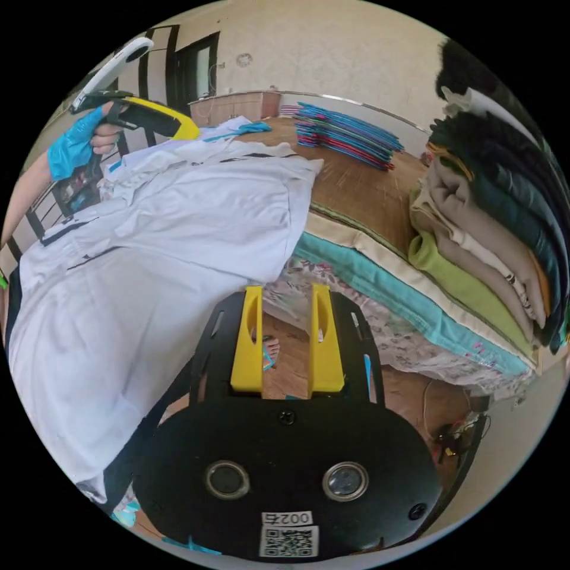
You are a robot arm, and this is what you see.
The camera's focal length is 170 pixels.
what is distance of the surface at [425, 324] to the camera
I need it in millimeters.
Around 190 millimeters

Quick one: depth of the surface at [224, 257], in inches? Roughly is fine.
Around 6 inches

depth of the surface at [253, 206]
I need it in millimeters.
Around 189 millimeters

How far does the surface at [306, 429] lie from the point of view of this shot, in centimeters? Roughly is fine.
Around 4 centimeters

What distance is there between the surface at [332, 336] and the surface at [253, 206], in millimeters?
Around 178 millimeters

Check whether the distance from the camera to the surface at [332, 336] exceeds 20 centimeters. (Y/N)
N

